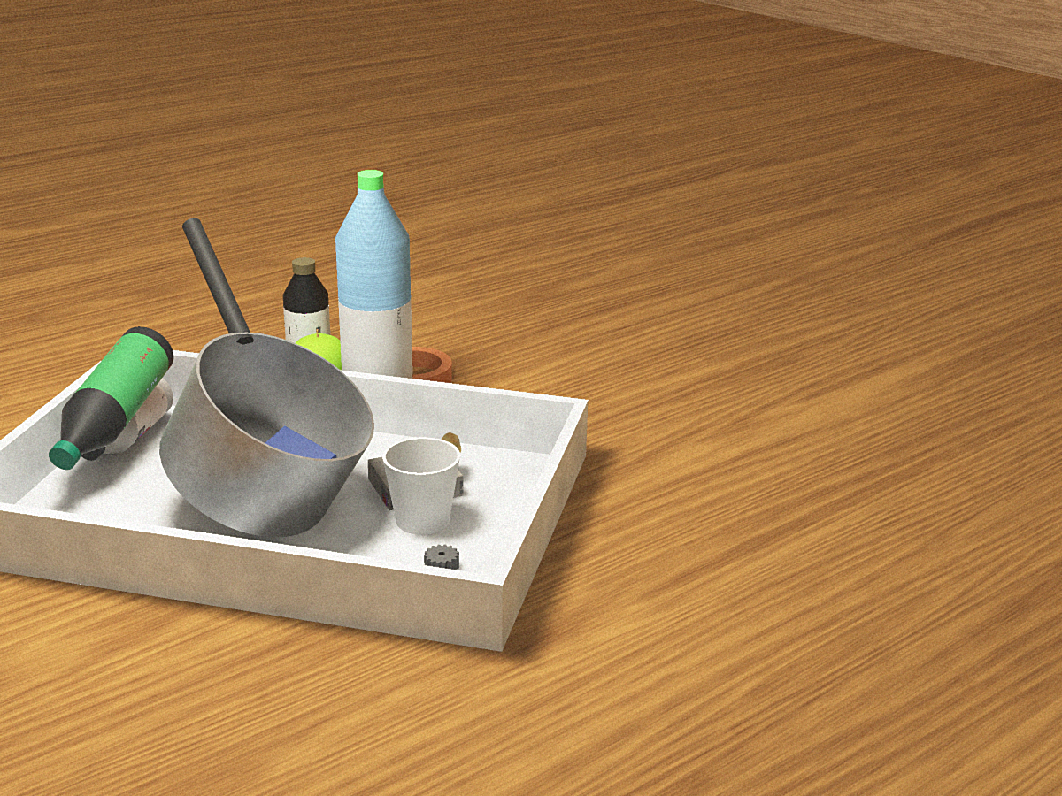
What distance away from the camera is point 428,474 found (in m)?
1.433

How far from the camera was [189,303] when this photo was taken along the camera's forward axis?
205.6cm

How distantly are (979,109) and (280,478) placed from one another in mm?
2344

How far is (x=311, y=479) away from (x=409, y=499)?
0.364ft

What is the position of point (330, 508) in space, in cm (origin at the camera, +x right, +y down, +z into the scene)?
(-22.2, 12.3, 152.3)

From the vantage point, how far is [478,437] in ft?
5.440

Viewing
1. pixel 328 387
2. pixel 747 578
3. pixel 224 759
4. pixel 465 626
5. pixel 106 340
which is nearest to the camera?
pixel 224 759

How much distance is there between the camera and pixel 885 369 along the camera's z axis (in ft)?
6.190

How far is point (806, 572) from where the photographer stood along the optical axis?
142.9cm

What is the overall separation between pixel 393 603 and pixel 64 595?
0.340 m

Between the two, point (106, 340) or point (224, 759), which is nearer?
point (224, 759)

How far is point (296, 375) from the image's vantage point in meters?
1.545

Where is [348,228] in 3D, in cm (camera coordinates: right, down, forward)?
(-21.5, -19.9, 161.6)

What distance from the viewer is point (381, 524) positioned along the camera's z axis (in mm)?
1495

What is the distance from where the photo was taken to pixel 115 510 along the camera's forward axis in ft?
4.961

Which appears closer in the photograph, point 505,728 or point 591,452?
point 505,728

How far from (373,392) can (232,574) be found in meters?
0.387
